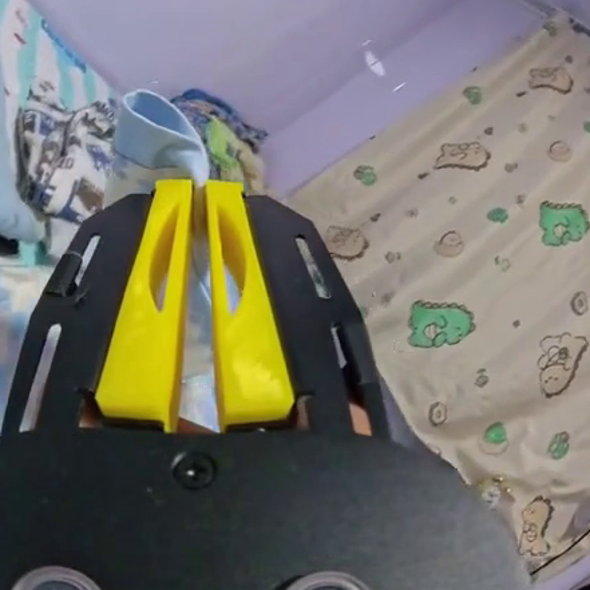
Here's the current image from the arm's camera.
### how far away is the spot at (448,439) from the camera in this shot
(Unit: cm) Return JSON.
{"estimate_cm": 165.6}

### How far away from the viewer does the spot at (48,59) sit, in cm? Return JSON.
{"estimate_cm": 86.7}

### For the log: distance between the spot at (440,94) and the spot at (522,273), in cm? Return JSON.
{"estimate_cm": 107.8}

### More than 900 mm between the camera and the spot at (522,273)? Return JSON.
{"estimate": true}

